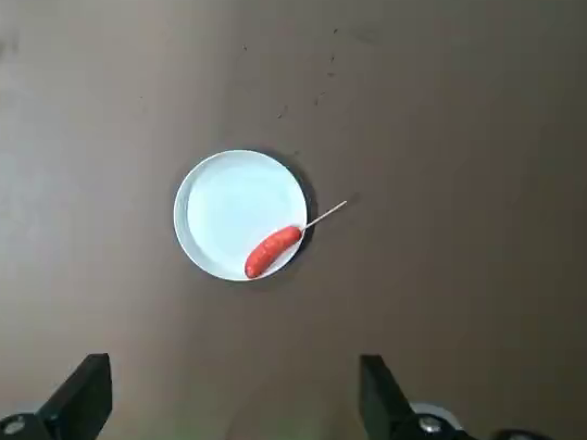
To point right at the plate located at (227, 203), the image-frame shift for the gripper is up.
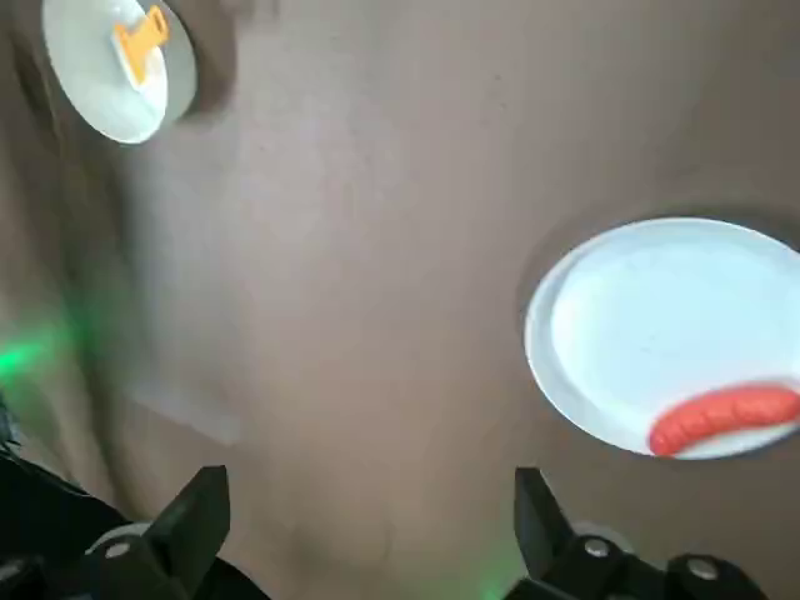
To point right at the plate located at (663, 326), the image-frame shift for the gripper is up.
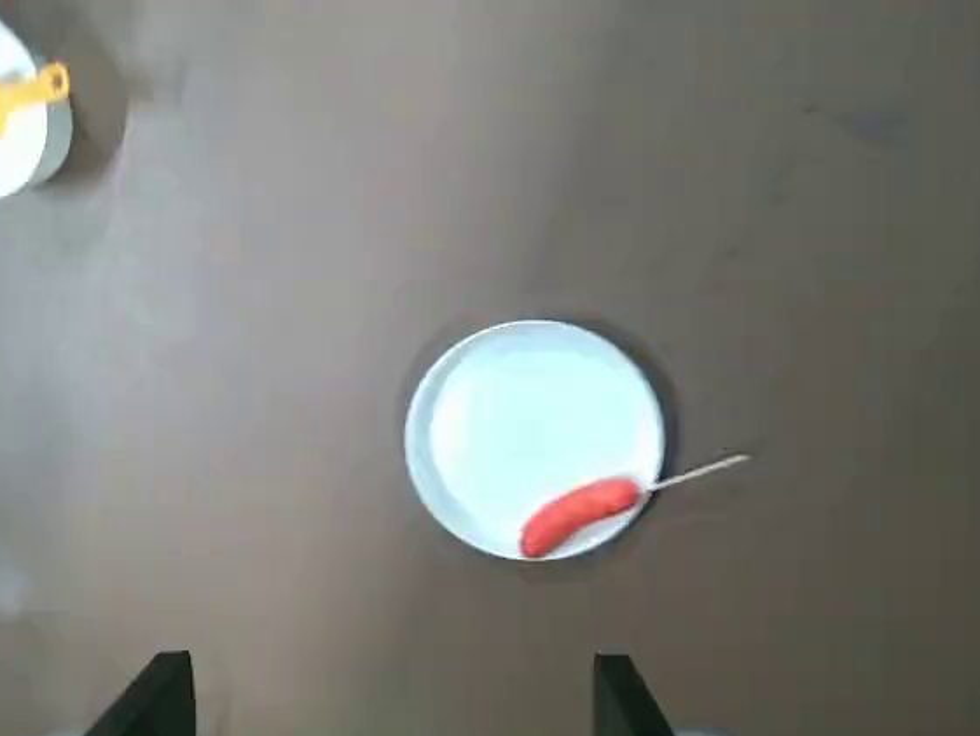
To point right at the plate located at (477, 422), the image-frame shift for the gripper is up.
